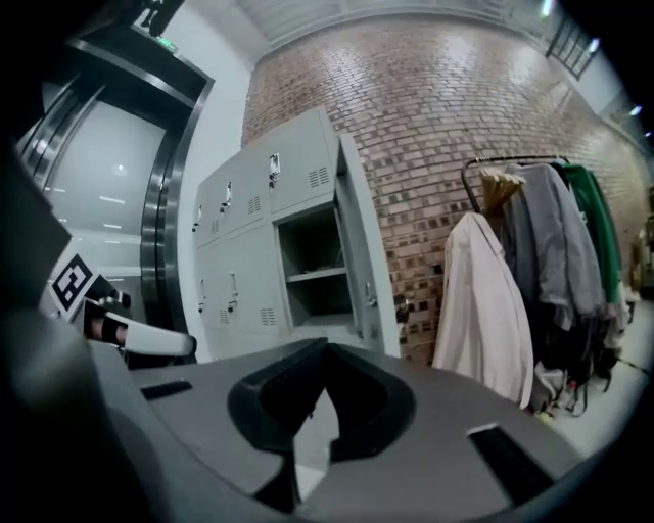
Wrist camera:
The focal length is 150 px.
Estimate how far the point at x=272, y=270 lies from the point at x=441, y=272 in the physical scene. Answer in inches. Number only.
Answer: 31.6
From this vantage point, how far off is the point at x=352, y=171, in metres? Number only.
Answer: 0.199
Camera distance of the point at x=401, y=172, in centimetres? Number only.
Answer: 76.5
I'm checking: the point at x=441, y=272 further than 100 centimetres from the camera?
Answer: No
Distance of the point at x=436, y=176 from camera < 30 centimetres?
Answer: No
